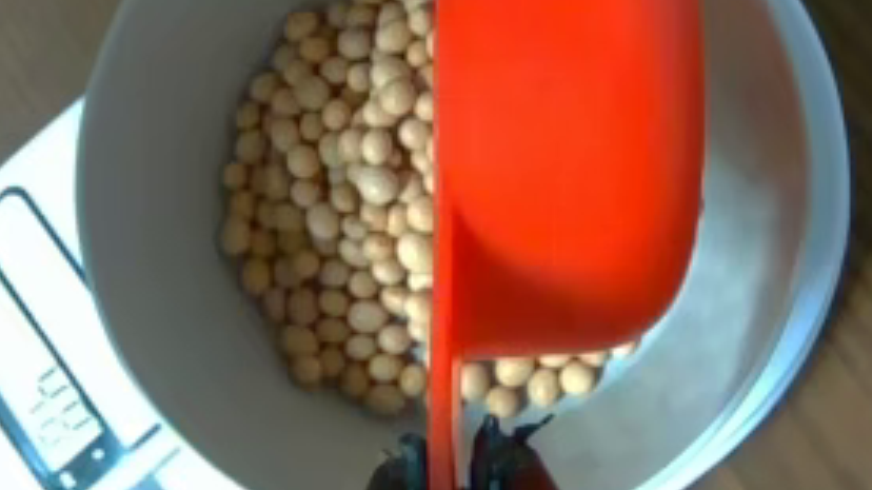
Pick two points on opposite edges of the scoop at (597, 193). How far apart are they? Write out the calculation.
Actual size ≈ 2.9 cm
Endpoints: (438, 190), (700, 195)
Size in the image = √((700 - 438)² + (195 - 190)²) = 262 px
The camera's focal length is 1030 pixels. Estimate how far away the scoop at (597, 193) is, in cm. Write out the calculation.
Distance = focal length · actual size / size in the image = 1030 · 2.9 / 262 = 11.4 cm
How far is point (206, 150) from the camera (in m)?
0.203
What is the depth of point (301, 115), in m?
0.205
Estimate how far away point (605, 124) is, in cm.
10.6
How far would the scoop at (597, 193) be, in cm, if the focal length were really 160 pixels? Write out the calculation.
Distance = focal length · actual size / size in the image = 160 · 2.9 / 262 = 1.8 cm
